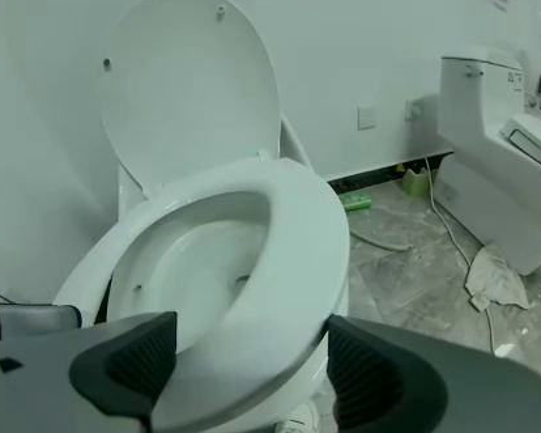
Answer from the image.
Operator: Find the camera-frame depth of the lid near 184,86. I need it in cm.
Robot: ~32.0 centimeters.
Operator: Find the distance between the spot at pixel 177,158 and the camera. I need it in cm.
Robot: ~38.0 centimeters.
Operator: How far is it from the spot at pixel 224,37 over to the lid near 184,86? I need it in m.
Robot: ~0.120 meters.
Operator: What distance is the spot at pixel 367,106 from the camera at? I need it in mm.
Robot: ~689 millimeters.
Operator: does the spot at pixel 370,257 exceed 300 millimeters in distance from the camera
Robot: Yep.
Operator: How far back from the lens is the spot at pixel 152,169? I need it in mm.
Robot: ~378 millimeters.
